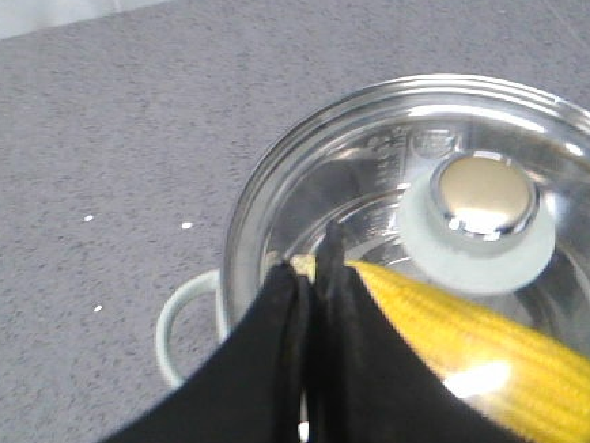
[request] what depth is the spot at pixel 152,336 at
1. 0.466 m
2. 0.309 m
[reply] 1.
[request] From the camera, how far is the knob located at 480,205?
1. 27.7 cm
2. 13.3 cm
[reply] 1.
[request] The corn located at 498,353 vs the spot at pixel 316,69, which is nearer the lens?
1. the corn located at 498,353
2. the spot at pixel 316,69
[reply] 1.
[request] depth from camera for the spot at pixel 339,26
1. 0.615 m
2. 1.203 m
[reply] 1.
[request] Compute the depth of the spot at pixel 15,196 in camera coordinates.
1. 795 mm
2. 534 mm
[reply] 2.
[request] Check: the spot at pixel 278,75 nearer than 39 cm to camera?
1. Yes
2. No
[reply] 2.
